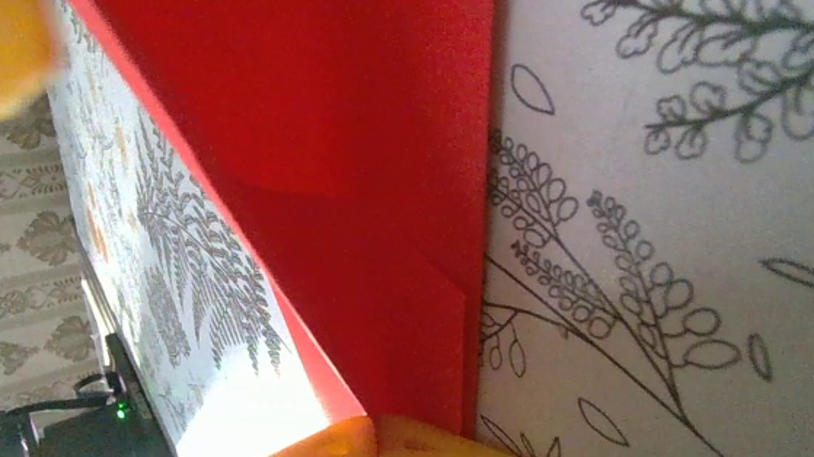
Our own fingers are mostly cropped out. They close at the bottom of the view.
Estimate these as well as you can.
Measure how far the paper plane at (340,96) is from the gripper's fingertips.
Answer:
The fingertips are 2.2 inches from the paper plane at (340,96).
